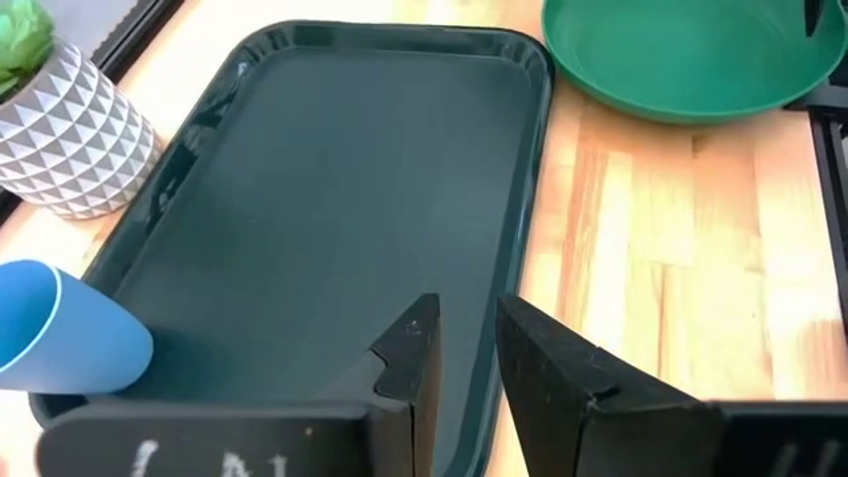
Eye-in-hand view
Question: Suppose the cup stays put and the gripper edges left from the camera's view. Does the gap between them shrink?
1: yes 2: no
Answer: 1: yes

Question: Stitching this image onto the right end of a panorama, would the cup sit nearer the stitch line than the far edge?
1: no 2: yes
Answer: 2: yes

